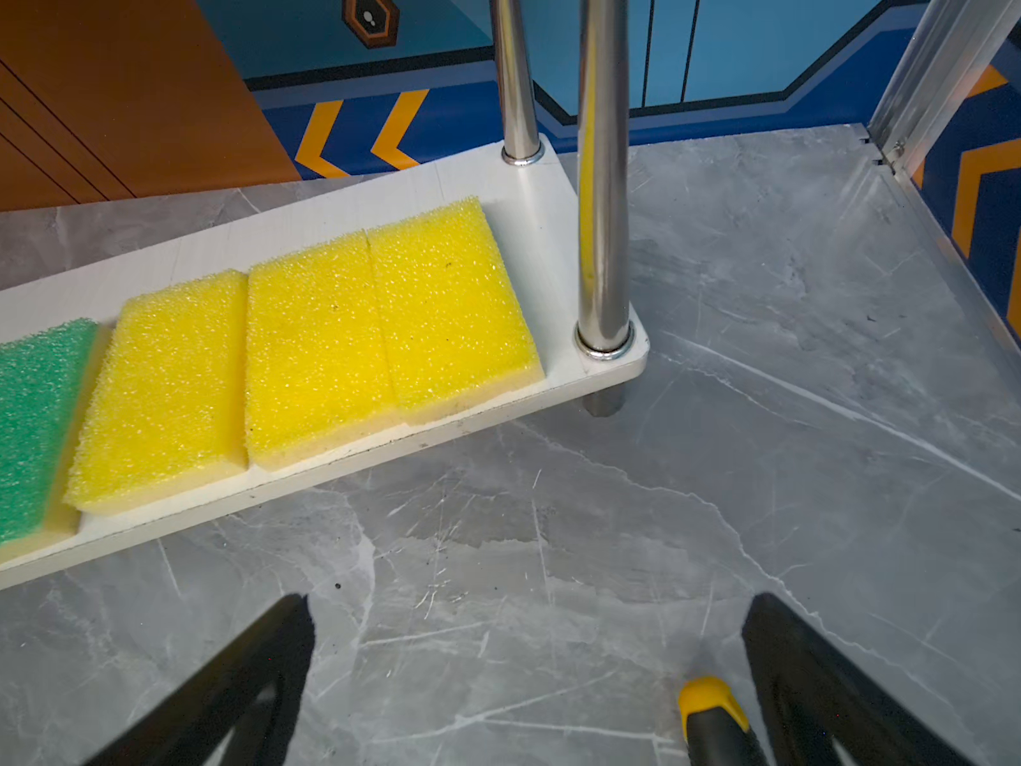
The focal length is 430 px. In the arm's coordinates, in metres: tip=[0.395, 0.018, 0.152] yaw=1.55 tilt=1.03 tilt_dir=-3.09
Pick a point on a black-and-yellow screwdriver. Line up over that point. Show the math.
Black-and-yellow screwdriver: at (715, 720)
Spot straight below the gripper: (563, 640)
Error right in the picture ≈ 0.061 m
Error up in the picture ≈ -0.027 m
Picture right, in the arm's axes = (cos(yaw), sin(yaw)) = (cos(1.55), sin(1.55)) = (0.021, 1.000)
Picture up, in the arm's axes = (-sin(yaw), cos(yaw)) = (-1.000, 0.021)
Move = error right · picture right + error up · picture up = 0.061 · (0.021, 1.000) + (-0.027) · (-1.000, 0.021) = (0.028, 0.060) m
New position = tip + move = (0.395, 0.018) + (0.028, 0.060) = (0.423, 0.078) m
Distance to move = √(0.028² + 0.060²) = 0.066 m
Lined up already (within 0.02 m)? 0.066 ≥ 0.02, so no
